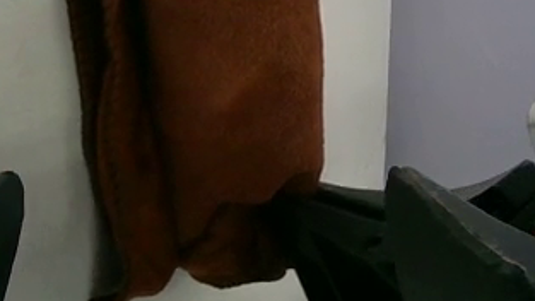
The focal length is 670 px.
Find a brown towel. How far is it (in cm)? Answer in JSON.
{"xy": [214, 98], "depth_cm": 24.7}
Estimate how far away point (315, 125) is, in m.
0.275
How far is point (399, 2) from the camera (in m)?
0.769
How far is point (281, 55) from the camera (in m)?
0.252
